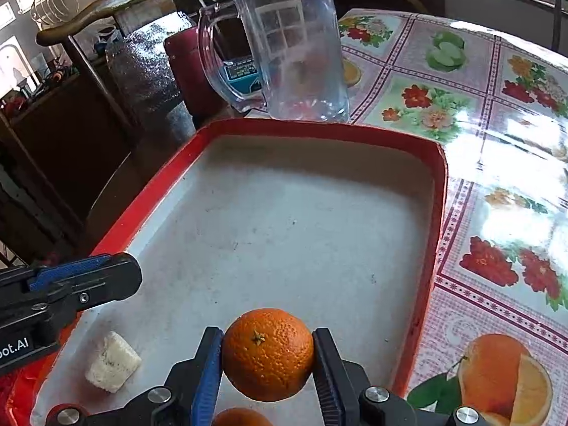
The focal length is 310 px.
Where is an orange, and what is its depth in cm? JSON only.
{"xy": [266, 353], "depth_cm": 10.1}
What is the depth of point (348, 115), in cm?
26.7
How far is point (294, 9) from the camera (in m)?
0.179
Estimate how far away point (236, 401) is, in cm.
14.6
